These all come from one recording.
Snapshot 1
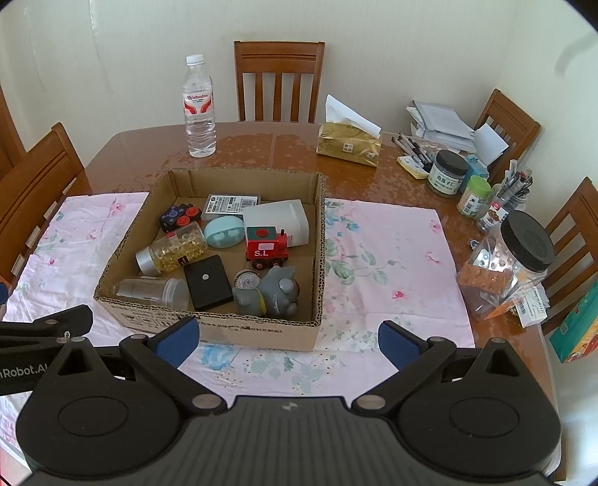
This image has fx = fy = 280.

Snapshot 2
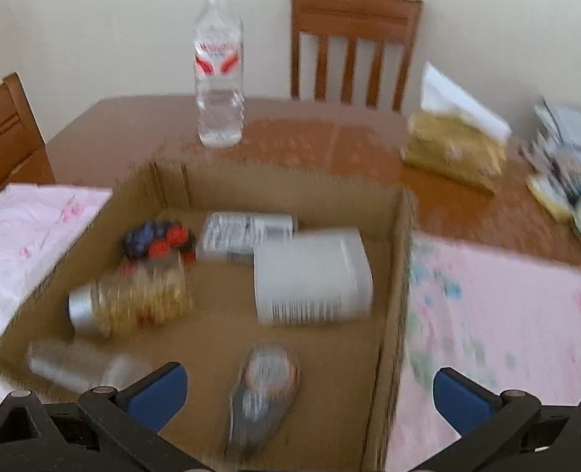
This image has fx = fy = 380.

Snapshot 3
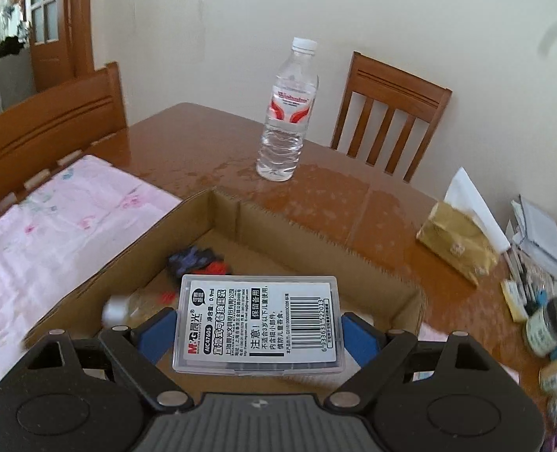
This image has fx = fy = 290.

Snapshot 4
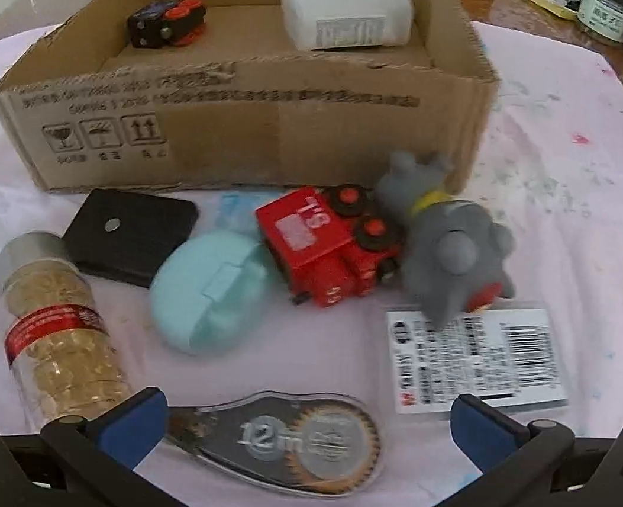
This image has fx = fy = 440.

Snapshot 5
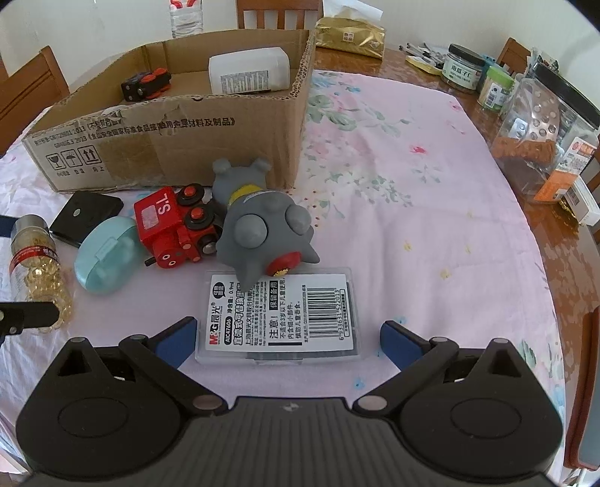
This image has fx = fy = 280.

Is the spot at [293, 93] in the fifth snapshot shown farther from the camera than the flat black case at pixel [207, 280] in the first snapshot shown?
No.
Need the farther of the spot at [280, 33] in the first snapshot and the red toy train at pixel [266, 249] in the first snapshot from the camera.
The spot at [280, 33] in the first snapshot.
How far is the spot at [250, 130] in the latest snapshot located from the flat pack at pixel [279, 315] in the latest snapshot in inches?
4.2 inches.
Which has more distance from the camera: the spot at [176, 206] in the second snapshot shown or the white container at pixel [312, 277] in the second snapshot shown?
The spot at [176, 206] in the second snapshot shown.
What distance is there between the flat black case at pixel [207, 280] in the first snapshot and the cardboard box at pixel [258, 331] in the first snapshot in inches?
4.3 inches.
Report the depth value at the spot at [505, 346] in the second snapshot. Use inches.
11.0 inches.
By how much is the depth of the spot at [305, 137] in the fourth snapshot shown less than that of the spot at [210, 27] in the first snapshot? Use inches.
26.3 inches.
